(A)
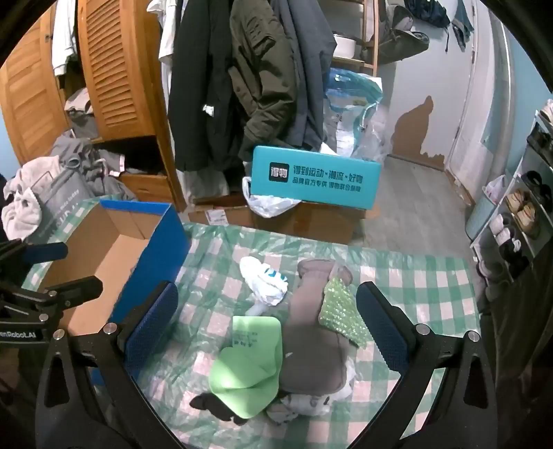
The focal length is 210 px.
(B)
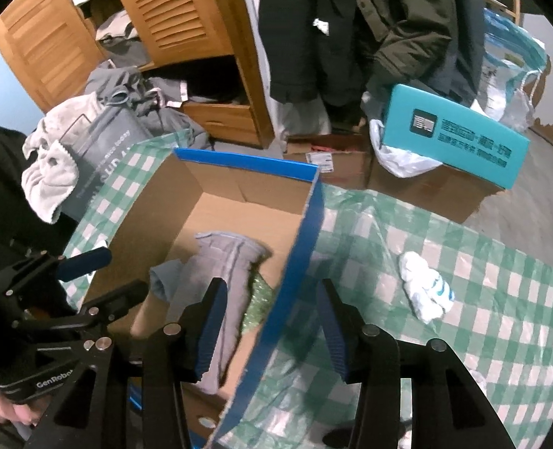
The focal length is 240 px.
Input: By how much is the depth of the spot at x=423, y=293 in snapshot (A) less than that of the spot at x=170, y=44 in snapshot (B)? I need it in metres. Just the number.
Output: 0.254
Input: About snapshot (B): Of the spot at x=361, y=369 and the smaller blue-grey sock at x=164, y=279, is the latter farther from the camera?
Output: Yes.
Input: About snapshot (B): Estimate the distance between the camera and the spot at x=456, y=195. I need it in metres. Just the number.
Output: 0.471
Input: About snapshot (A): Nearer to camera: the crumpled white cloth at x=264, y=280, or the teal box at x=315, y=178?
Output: crumpled white cloth
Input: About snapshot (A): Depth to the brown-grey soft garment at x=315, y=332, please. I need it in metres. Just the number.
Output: 0.262
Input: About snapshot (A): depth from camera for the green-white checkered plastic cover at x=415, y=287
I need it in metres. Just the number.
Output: 0.325
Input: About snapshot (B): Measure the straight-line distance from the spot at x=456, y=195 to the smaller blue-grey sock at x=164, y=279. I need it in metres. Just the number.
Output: 0.649
